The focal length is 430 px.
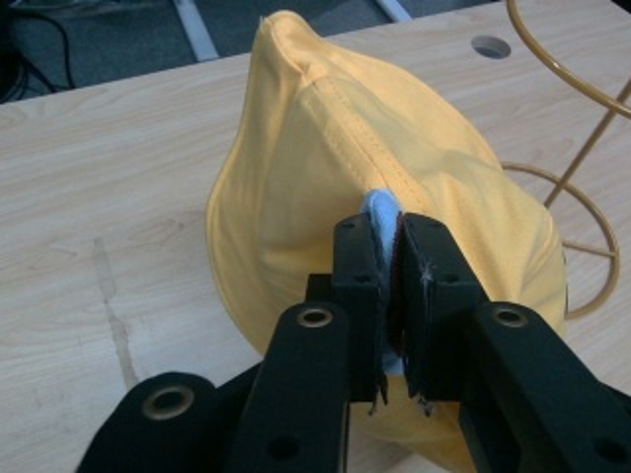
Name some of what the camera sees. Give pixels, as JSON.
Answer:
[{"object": "yellow cap", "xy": [373, 129]}]

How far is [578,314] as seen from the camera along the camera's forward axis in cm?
31.4

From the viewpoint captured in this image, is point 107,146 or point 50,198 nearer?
point 50,198

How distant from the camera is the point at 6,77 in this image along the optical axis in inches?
53.12

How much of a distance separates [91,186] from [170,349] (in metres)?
0.17

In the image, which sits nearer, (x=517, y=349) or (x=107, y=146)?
(x=517, y=349)

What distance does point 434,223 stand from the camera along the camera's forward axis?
0.327 feet

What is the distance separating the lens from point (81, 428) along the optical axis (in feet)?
0.89

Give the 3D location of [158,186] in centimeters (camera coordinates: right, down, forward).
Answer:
(-13.3, -4.3, 37.7)

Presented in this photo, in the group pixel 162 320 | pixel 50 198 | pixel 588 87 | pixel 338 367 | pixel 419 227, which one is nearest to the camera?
pixel 338 367

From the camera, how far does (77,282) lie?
12.78 inches

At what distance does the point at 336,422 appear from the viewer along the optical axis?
52mm

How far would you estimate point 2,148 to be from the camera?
0.40 m

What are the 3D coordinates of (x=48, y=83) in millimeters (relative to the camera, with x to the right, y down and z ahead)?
(-797, -459, 1338)

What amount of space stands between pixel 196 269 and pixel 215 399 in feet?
0.93

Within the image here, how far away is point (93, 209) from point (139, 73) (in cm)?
118.9

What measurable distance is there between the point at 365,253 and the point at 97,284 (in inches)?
11.44

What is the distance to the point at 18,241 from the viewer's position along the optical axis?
0.34 metres
